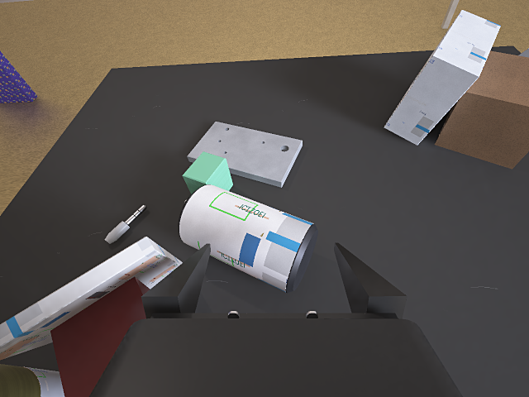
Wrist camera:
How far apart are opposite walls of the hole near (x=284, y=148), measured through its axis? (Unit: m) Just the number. 0.012
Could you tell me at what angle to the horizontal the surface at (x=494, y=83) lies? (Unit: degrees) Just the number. 0
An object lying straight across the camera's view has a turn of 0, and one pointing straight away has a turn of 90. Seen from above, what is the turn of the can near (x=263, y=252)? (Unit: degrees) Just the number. 28
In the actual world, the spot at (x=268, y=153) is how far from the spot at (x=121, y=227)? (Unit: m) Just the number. 0.200
